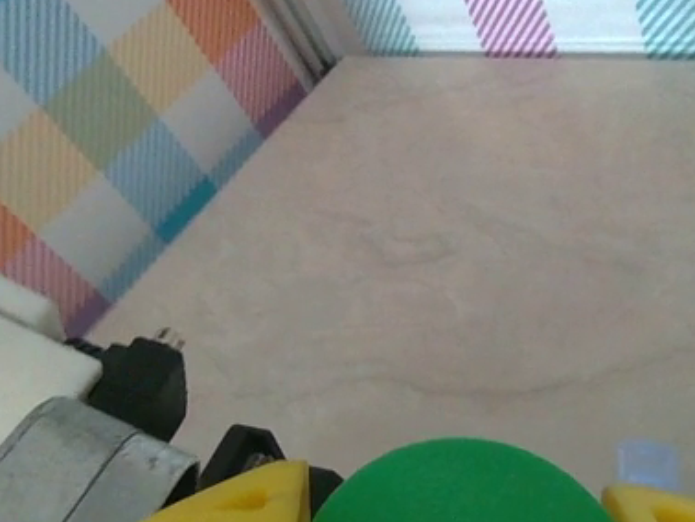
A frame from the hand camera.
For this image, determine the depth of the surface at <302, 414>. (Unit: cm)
That's 51 cm.

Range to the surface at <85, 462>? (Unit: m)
Somewhere near 0.10 m.

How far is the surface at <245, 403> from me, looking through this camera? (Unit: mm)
I'd say 547 mm.

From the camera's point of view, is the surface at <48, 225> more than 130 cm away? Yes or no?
no

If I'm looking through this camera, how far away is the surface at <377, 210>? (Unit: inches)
Roughly 25 in from the viewpoint.

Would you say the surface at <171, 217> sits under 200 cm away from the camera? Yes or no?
yes

